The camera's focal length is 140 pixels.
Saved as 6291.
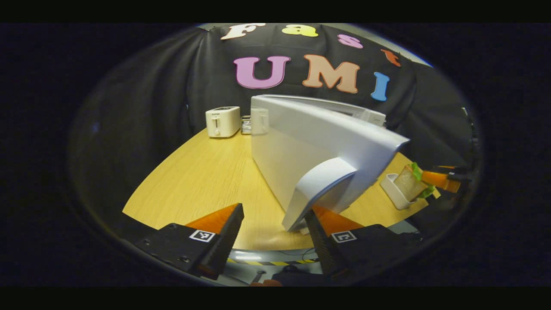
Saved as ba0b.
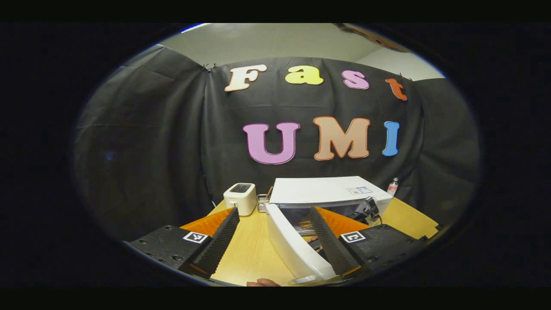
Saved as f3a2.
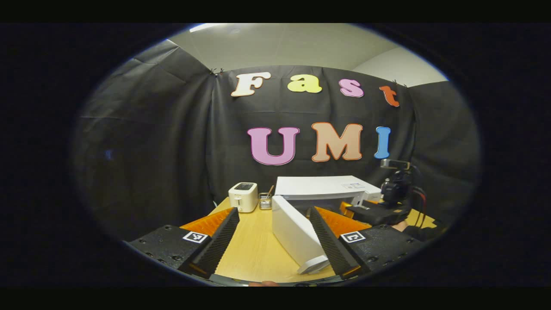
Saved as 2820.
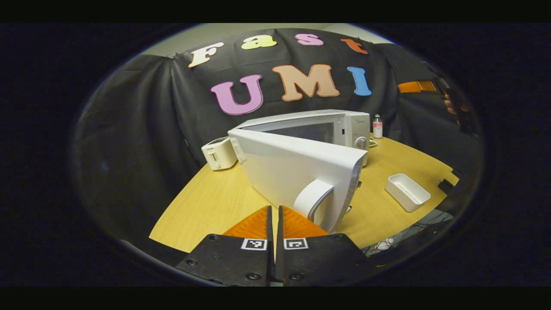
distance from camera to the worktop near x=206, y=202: 0.377 m
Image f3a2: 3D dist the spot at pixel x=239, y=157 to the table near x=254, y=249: 0.593 m
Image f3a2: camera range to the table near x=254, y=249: 0.387 m
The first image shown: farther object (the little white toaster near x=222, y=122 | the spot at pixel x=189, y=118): The spot at pixel x=189, y=118
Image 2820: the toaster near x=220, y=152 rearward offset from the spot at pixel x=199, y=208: 0.203 m
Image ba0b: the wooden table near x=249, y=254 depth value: 0.369 m
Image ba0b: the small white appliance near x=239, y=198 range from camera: 0.580 m
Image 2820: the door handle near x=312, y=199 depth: 0.122 m
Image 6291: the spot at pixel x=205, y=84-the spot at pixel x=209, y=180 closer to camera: The spot at pixel x=209, y=180
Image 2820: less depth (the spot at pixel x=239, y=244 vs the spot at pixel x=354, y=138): The spot at pixel x=239, y=244
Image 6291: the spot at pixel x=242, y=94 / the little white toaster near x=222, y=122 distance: 0.283 m
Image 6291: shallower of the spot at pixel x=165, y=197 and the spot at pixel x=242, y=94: The spot at pixel x=165, y=197
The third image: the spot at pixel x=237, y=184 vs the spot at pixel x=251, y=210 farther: The spot at pixel x=237, y=184
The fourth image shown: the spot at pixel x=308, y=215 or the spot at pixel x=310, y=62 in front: The spot at pixel x=308, y=215
